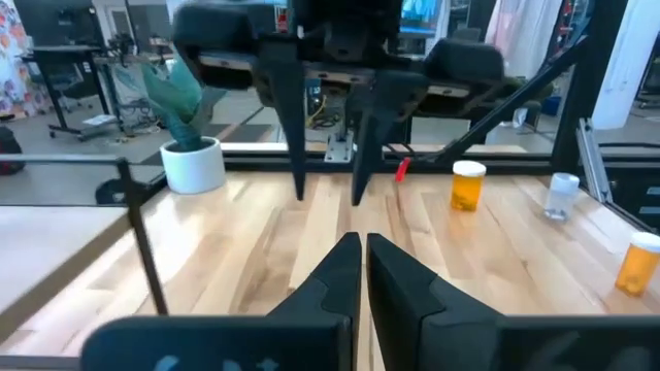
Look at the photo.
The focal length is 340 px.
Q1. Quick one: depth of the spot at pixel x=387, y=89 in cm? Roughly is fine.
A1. 19 cm

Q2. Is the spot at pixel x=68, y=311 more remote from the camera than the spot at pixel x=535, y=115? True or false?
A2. false

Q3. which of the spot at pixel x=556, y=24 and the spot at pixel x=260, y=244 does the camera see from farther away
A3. the spot at pixel x=556, y=24

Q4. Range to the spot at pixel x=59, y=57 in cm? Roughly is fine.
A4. 330 cm

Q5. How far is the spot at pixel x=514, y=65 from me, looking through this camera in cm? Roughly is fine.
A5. 361 cm

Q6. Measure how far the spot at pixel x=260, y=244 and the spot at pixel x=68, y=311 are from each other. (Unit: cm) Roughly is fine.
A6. 20 cm

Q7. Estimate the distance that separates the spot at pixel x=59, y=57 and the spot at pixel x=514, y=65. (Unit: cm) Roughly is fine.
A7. 472 cm

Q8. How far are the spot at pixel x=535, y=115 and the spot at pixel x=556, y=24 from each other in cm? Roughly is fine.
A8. 93 cm

